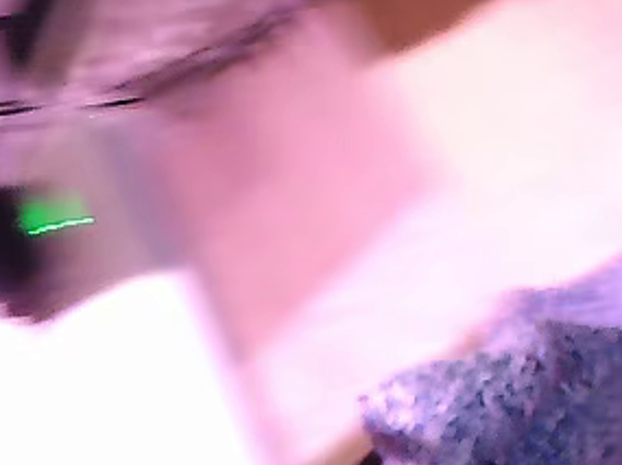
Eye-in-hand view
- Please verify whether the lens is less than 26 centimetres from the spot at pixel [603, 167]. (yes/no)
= no
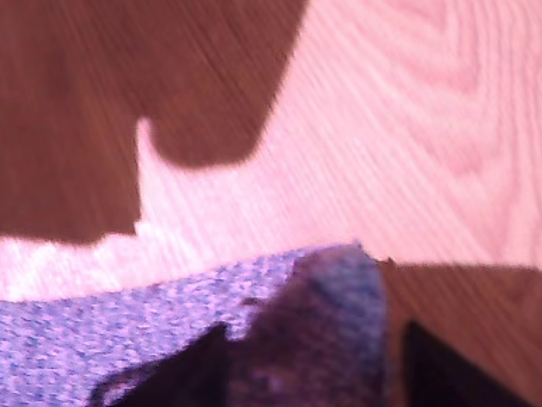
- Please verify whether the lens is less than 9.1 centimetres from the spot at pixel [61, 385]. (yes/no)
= no
